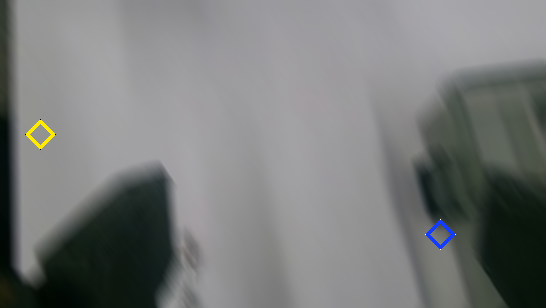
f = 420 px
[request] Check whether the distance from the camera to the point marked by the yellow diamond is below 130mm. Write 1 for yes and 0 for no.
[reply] 0
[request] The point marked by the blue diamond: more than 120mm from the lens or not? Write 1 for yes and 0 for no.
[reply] 1
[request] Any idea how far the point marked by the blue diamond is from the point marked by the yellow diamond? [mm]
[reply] 187mm
